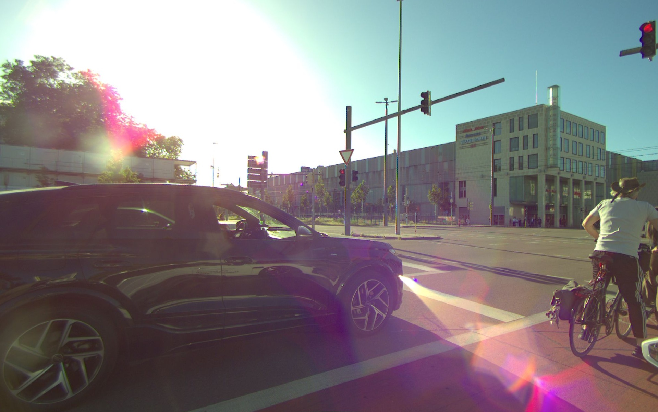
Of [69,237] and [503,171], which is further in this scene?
[503,171]

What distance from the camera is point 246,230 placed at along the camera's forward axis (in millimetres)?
4846

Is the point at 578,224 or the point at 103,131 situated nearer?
the point at 578,224

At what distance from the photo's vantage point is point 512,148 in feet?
210

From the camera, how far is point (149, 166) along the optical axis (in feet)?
144

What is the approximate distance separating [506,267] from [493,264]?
39 centimetres

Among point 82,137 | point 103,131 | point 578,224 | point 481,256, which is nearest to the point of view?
point 578,224

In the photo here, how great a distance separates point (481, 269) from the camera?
830 centimetres

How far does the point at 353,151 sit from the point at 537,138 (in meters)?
57.5

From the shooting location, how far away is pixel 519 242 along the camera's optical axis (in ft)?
51.3

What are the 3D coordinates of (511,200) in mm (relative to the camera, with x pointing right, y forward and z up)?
(34900, 65603, 1478)

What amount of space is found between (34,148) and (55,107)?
1004 cm

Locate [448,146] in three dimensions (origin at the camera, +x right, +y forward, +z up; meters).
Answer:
(26.24, 75.53, 13.38)

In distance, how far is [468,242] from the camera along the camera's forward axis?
599 inches

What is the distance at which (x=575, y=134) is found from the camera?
222 feet

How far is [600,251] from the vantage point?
3704 mm

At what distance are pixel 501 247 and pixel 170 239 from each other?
1331 cm

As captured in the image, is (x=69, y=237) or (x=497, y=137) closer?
(x=69, y=237)

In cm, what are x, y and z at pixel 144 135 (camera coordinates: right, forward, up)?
(-3499, 6310, 1306)

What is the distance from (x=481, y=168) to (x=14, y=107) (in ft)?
259

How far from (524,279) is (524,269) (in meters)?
1.39

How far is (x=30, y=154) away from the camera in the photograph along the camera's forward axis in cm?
3796

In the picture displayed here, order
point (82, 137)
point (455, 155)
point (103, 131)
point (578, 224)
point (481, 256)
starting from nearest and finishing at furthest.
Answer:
point (578, 224)
point (481, 256)
point (82, 137)
point (103, 131)
point (455, 155)
